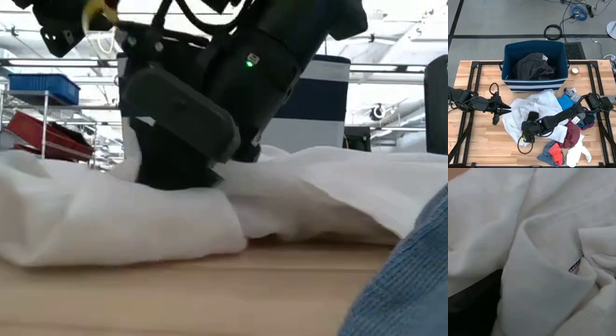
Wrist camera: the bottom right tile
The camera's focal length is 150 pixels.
Please give the horizontal and the vertical move that line up the jaws with the white garment located at (577, 268).

right: 0.012 m, up: 0.015 m

Please estimate the fingertips' distance from the cloth located at (544, 275).

0.033 m

